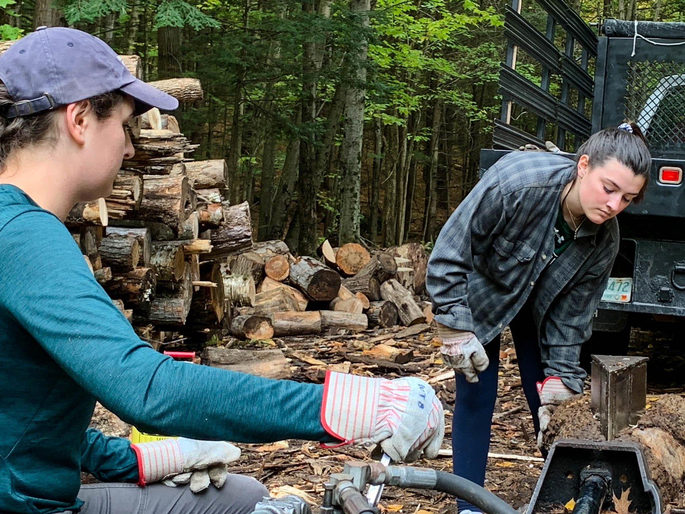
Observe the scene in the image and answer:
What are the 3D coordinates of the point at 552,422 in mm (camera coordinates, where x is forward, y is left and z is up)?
(4440, -919, -721)

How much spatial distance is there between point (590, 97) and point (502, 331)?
4.39 metres

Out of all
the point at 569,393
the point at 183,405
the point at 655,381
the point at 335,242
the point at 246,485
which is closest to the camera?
the point at 183,405

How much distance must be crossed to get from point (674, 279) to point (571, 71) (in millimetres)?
1961

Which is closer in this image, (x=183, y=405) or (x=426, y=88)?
(x=183, y=405)

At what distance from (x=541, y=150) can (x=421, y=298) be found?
6.27 metres

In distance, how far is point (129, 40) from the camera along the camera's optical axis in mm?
19218

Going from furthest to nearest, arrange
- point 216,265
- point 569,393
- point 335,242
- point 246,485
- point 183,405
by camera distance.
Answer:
point 335,242 > point 216,265 > point 569,393 > point 246,485 > point 183,405

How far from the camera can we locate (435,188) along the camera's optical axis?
24.8 metres

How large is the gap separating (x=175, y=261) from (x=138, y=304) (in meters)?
0.40

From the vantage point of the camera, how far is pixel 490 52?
21308 millimetres

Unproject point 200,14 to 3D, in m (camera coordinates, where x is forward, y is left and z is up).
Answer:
(9.73, 1.28, 2.22)

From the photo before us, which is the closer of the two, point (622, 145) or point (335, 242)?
point (622, 145)

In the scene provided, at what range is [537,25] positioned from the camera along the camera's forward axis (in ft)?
23.0

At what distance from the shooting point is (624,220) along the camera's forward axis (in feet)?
20.3

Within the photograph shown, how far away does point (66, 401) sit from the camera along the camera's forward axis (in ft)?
7.06

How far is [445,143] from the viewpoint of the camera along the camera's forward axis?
2606 cm

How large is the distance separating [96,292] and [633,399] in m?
4.01

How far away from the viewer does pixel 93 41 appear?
220 cm

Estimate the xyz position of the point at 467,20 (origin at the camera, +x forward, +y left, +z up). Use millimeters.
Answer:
(17617, -2154, 4040)

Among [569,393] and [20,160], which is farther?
[569,393]

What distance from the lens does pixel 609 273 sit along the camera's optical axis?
4287 millimetres

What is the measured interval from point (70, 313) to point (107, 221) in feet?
16.6
